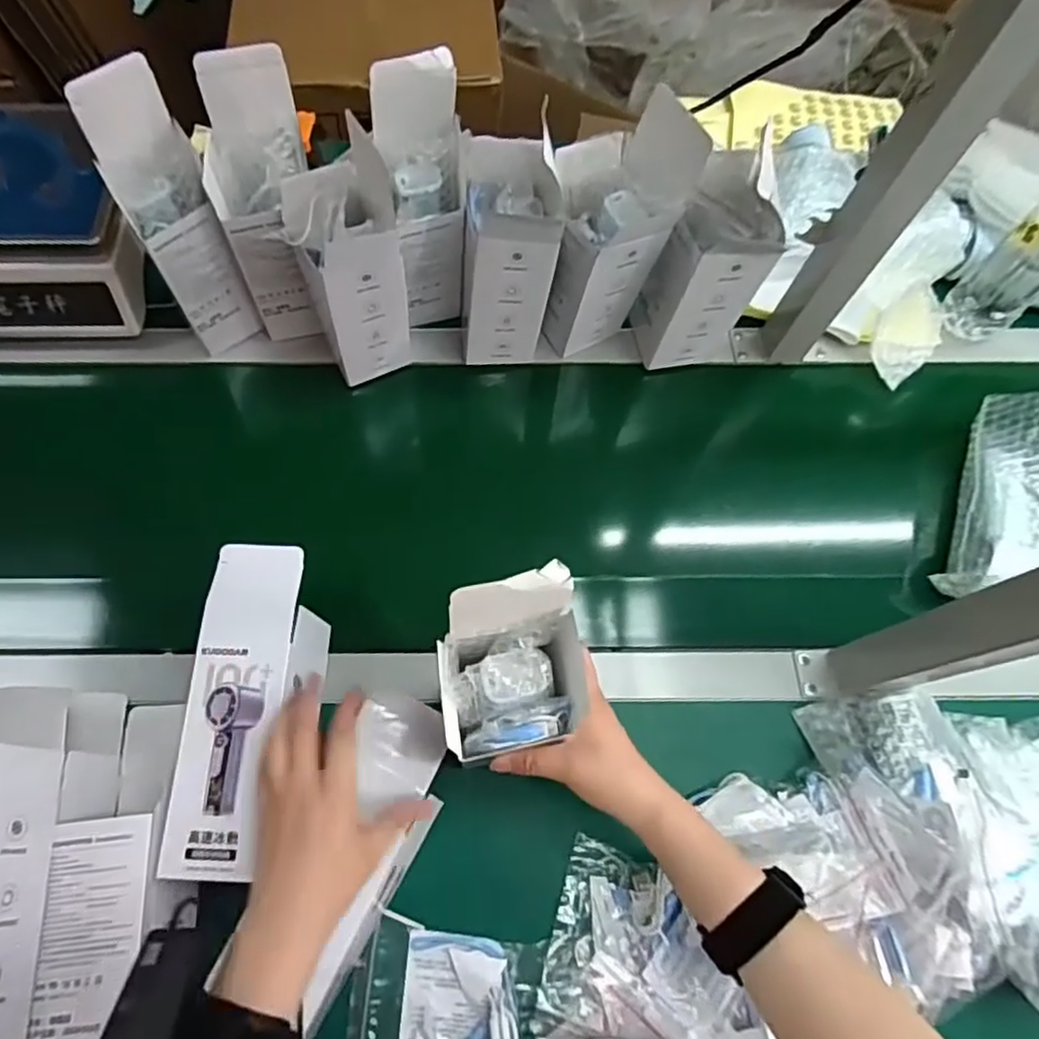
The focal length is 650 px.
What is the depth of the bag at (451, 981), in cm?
46.9
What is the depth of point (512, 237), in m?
0.55
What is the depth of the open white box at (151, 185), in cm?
59.5
